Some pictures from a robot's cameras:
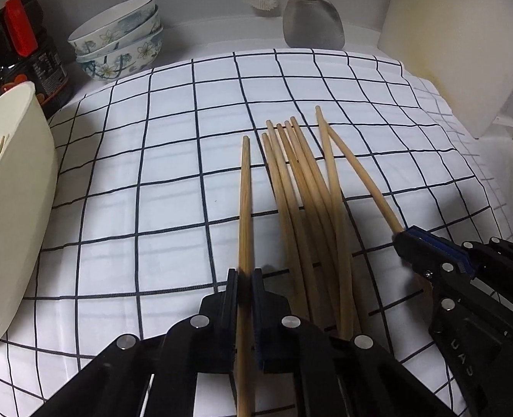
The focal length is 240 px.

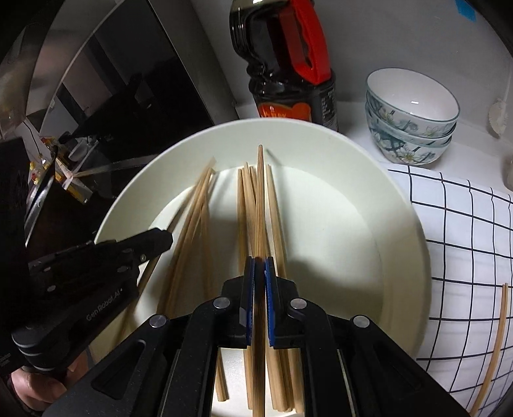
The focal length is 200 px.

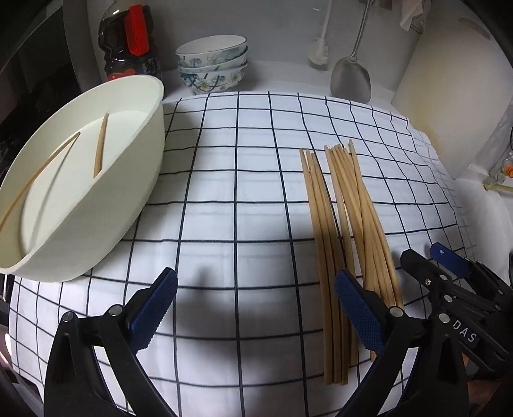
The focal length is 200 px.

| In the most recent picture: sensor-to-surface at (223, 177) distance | 194 mm |
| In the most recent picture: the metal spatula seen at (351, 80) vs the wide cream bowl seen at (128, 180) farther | the metal spatula |
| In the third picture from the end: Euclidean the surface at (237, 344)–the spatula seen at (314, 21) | 347 mm |
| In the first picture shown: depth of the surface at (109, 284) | 119 mm |
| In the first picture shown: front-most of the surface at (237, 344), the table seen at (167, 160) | the surface at (237, 344) |
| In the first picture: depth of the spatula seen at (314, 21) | 230 mm |
